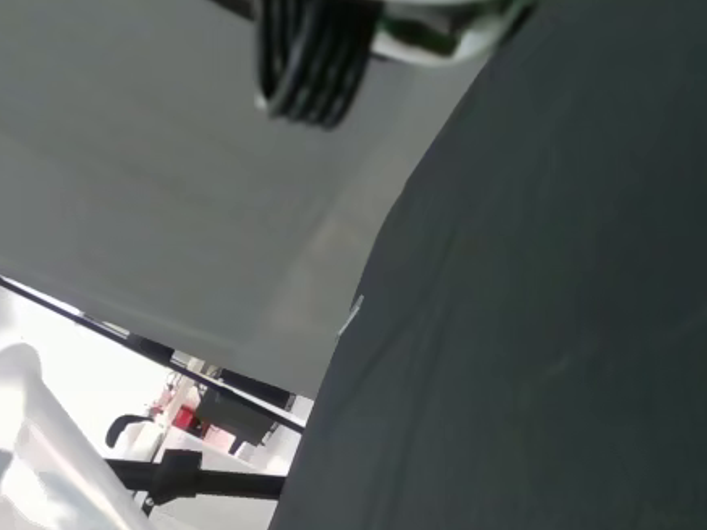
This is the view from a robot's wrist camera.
Looking through the camera, the funnel at [20, 522] is about 4.9 inches away.
The estimated depth of the spot at pixel [528, 168] from the camera is 19.8 inches.
In this photo, of the spot at pixel [279, 259] and the spot at pixel [371, 288], the one closer to the camera is the spot at pixel [371, 288].
The camera sees the spot at pixel [594, 70] at a depth of 18.9 inches.
The photo places the spot at pixel [560, 506] at a depth of 10.7 inches.
Measured from the camera, the spot at pixel [588, 54] is 20.0 inches away.
Taking depth into account, the funnel at [20, 522] and the spot at pixel [279, 259] are 77.8 inches apart.
In this image, the depth of the spot at pixel [486, 356] is roughly 16.0 inches.
